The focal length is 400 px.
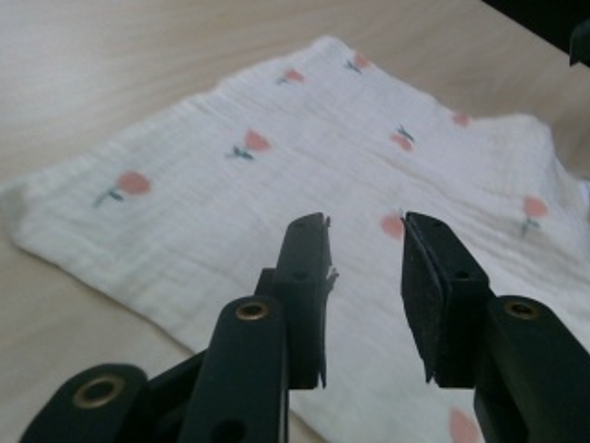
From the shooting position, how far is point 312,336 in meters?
0.076

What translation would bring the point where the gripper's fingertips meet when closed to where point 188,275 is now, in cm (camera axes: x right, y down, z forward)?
(-6.7, 1.7, 7.5)

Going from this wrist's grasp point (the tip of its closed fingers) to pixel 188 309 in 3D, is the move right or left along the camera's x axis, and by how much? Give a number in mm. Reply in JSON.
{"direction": "left", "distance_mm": 64}

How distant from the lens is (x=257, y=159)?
243 mm

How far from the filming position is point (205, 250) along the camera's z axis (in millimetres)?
197

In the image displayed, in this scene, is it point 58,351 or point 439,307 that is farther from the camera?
point 58,351

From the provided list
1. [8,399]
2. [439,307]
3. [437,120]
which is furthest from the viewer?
[437,120]

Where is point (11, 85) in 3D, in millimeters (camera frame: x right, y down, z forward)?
(-157, -76, 235)

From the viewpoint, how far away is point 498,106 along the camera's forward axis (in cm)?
35.6

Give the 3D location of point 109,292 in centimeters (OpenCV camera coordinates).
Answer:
(-7.8, 3.0, 17.6)

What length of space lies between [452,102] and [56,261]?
313 millimetres

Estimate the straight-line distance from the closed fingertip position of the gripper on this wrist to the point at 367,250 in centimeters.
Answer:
10.9

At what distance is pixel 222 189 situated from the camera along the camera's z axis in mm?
223

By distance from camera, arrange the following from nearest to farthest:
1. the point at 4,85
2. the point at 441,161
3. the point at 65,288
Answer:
the point at 65,288, the point at 4,85, the point at 441,161

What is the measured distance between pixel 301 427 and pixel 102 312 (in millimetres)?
93

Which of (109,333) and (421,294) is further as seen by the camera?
(109,333)

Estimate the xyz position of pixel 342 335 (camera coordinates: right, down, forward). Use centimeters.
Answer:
(2.2, 5.3, 18.6)

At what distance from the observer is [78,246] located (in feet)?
0.608

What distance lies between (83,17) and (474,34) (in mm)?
395

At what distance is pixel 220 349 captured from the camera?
0.062 metres

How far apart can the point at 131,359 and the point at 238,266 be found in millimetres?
60

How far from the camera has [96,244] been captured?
0.188 meters

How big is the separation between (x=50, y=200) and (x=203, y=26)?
0.629 feet

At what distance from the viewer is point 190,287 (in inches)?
7.27

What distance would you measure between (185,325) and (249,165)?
0.103 metres

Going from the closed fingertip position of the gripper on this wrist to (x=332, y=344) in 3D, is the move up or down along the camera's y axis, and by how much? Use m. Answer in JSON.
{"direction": "down", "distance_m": 0.048}

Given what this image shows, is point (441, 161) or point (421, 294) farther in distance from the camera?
point (441, 161)
